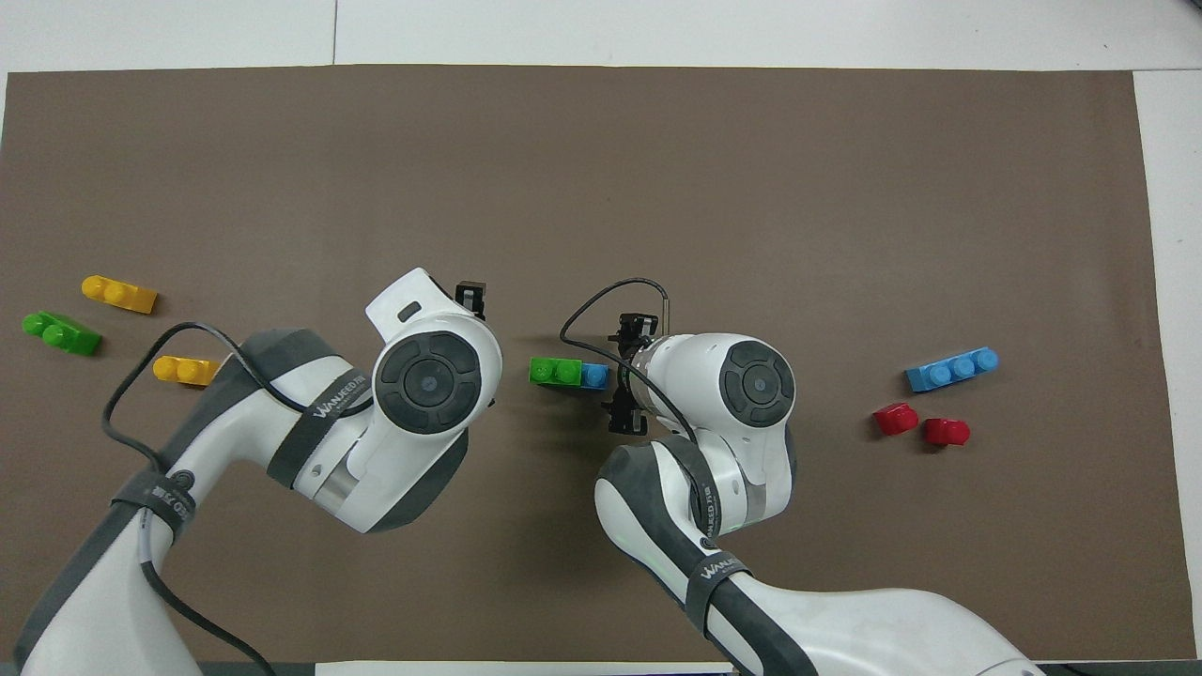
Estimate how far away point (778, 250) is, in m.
0.875
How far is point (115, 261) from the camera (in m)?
0.876
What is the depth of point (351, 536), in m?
0.826
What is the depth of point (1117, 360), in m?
0.847
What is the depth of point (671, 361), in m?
0.582
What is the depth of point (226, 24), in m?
0.916
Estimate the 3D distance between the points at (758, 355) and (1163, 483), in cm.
70.3
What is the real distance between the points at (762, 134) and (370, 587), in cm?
79.4
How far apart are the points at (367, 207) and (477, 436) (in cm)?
34.7
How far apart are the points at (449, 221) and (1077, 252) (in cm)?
85.7
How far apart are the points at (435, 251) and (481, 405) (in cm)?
47.8
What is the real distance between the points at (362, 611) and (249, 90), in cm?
72.1
